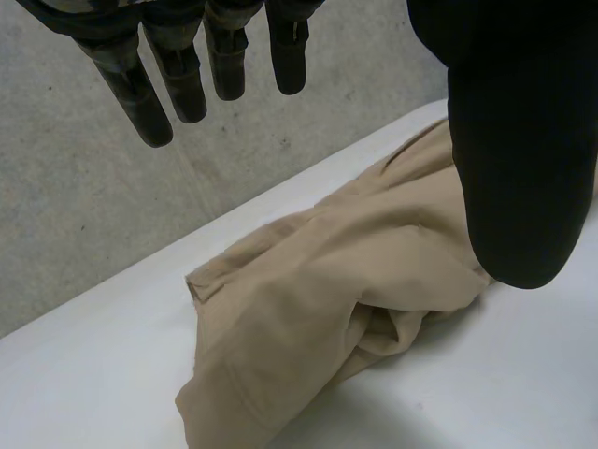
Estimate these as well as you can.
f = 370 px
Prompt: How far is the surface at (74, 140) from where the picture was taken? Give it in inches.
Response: Roughly 23.8 in from the viewpoint.

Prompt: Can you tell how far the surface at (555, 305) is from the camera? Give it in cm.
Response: Depth: 34.1 cm.

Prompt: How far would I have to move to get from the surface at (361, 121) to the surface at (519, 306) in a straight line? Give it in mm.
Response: They're about 632 mm apart.

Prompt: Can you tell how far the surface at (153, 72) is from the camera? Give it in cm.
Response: Depth: 64.7 cm.

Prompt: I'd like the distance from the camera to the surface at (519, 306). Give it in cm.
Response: About 35.0 cm from the camera.

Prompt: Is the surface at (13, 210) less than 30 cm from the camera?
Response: No.

